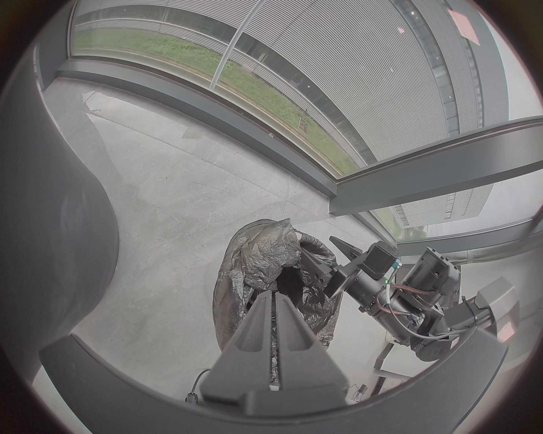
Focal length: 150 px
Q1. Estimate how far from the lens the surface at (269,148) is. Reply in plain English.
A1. Its depth is about 447mm.

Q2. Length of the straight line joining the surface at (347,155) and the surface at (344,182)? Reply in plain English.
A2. Estimated: 135mm.

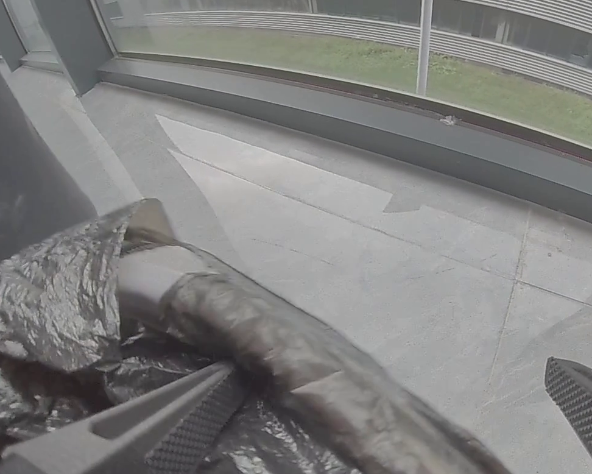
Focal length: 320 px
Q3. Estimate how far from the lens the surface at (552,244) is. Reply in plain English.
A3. Its depth is about 279mm.

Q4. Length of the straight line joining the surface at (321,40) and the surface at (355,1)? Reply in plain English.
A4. Estimated: 93mm.

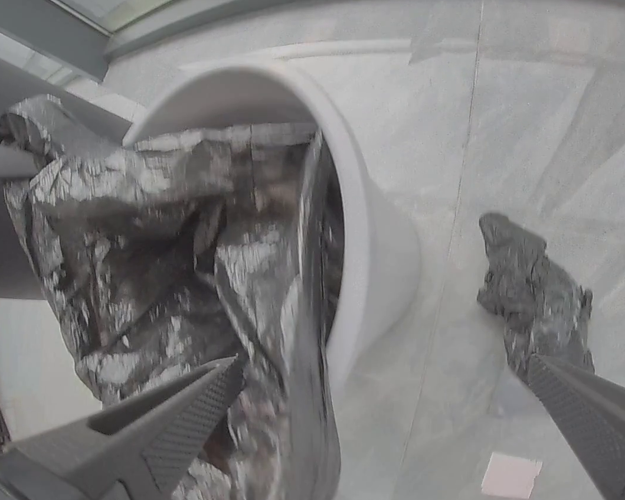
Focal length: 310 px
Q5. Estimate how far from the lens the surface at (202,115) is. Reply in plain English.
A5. Its depth is about 205mm.

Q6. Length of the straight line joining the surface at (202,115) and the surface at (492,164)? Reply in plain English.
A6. Estimated: 283mm.

